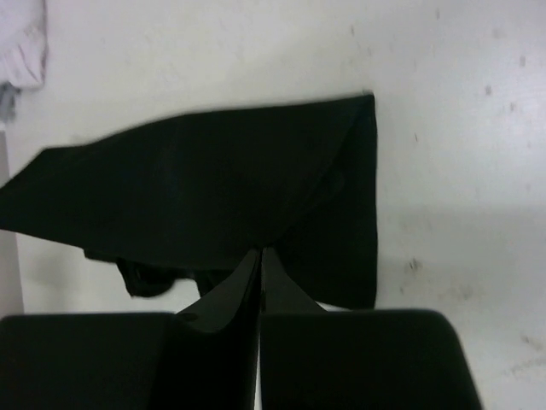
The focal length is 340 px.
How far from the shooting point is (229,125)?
0.936 ft

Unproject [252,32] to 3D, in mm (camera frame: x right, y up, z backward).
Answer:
(-18, 144, -274)

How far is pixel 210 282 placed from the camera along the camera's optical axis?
0.316 meters

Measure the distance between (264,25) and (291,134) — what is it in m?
0.094

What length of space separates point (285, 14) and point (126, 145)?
0.203m

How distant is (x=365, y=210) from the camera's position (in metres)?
0.227

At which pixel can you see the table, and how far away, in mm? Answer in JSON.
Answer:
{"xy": [469, 129], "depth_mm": 189}

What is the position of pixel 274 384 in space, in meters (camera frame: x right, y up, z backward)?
(0.000, -0.016, -0.030)

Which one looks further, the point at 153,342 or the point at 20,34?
the point at 20,34

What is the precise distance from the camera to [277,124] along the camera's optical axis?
0.262 metres

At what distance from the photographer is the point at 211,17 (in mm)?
299

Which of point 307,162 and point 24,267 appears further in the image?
point 24,267

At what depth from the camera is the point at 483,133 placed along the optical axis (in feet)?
0.610

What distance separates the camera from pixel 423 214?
0.679 feet

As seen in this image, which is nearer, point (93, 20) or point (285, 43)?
point (285, 43)

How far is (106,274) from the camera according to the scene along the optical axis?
441 mm

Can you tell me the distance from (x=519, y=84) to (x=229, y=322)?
0.196 meters

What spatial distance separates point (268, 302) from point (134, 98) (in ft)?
1.191
